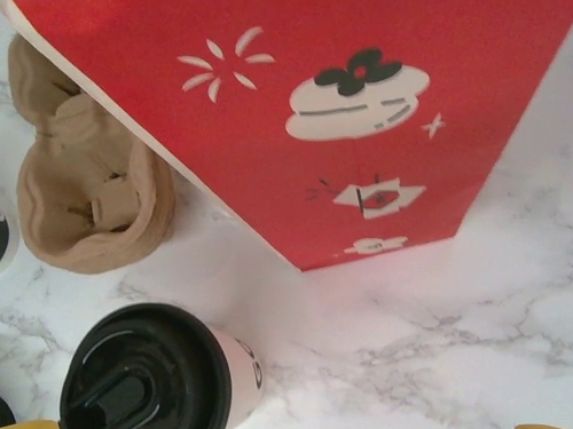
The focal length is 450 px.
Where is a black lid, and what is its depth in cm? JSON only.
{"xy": [147, 394], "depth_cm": 20.7}
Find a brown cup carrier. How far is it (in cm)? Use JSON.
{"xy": [95, 188], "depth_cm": 34.8}
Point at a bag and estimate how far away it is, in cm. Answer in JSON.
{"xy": [347, 119], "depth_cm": 12.9}
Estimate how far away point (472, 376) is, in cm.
28.5
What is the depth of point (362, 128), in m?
0.14
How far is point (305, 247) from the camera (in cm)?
25.8
